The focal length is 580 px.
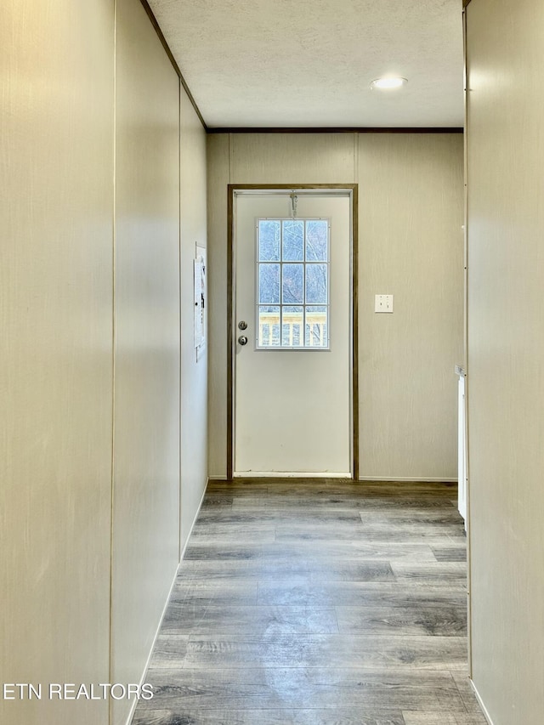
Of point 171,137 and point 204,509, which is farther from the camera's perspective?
point 204,509

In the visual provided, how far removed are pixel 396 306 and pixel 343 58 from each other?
173 centimetres

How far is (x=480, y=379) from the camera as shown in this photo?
177 cm

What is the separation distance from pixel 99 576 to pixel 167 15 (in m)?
1.96

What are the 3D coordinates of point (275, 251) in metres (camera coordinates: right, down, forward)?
(0.03, -0.76, 3.99)

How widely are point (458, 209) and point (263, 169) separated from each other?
133 centimetres

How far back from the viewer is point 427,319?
3.93 metres

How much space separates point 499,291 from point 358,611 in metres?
1.42

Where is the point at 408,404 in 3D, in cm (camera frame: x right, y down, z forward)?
(93, 28, 396)

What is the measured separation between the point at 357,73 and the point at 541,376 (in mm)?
2044

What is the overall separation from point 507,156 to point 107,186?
1053 millimetres

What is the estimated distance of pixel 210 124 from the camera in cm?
373

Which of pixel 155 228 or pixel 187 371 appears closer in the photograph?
pixel 155 228

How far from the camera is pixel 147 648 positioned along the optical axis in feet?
6.49

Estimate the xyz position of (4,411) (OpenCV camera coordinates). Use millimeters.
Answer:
(-421, 78, 917)

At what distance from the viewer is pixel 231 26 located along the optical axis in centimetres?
229

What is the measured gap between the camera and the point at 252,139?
3.86 meters

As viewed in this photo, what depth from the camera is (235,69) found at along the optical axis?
8.96ft

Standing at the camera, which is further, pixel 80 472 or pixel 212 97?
pixel 212 97

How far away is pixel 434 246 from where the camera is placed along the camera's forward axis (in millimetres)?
3898

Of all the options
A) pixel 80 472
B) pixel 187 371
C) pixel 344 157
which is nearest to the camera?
pixel 80 472

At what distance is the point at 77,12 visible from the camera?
4.20 feet

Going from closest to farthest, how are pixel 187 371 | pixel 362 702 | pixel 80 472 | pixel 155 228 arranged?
pixel 80 472
pixel 362 702
pixel 155 228
pixel 187 371
